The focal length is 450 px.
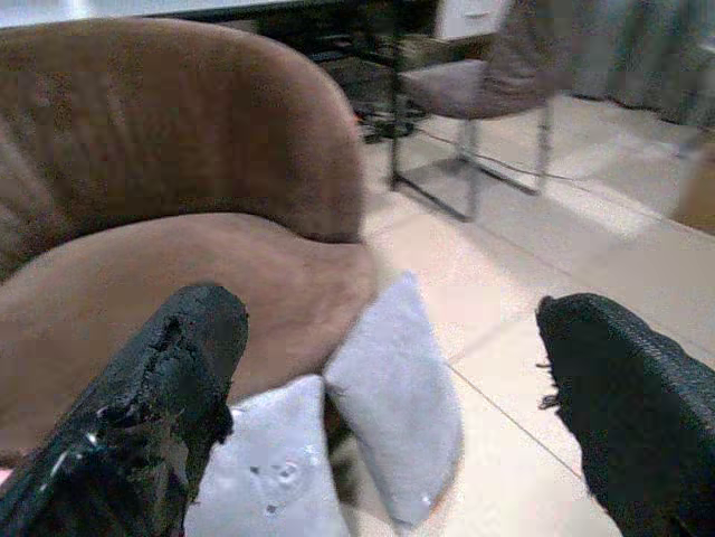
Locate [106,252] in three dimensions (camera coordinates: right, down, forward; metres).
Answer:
(-0.450, -0.025, 0.822)

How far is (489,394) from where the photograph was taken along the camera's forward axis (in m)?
1.032

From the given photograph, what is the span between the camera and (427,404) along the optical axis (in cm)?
70.9

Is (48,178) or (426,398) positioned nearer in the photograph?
(426,398)

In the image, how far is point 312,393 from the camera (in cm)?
60.3

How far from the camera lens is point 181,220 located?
92.4 centimetres

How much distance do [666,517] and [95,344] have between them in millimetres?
685

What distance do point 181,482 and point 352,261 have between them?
77.3cm

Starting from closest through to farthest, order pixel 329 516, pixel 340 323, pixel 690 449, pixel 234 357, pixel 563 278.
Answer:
pixel 690 449, pixel 234 357, pixel 329 516, pixel 340 323, pixel 563 278

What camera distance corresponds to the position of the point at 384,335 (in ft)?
2.274

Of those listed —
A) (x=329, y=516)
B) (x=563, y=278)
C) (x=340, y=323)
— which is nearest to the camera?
(x=329, y=516)

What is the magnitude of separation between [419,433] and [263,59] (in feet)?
2.365

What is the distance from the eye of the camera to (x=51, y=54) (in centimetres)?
83.8

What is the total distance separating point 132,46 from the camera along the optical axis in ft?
2.850

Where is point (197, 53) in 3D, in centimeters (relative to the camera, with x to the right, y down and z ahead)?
(-30.8, -41.2, 88.2)

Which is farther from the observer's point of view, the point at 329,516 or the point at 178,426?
the point at 329,516

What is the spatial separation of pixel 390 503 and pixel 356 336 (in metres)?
0.302

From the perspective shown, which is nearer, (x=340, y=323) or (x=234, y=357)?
(x=234, y=357)

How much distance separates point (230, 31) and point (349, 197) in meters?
0.423

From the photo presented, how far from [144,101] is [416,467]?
2.693 feet

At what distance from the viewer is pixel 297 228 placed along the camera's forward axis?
882 mm

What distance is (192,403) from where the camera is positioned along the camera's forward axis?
0.073 metres

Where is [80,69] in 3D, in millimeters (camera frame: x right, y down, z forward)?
(-511, -364, 848)
